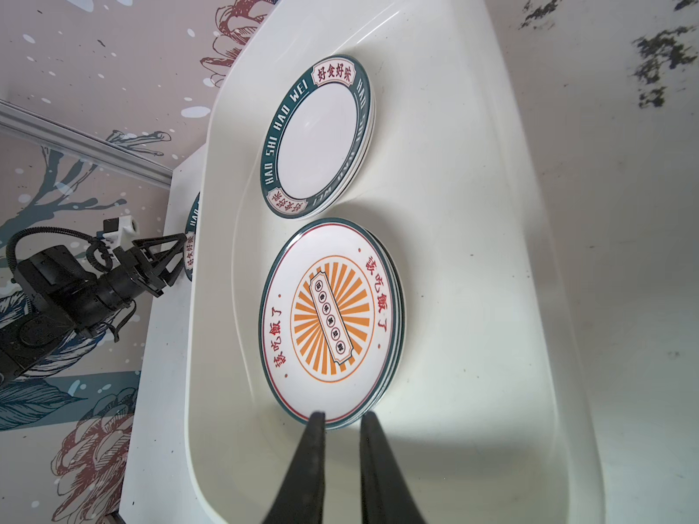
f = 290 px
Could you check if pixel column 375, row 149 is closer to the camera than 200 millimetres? No
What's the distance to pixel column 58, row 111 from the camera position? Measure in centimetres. 56.5
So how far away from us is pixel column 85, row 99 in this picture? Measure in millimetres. 538
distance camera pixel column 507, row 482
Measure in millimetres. 183
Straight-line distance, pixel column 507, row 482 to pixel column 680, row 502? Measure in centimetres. 7.5
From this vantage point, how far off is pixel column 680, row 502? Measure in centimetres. 14.8
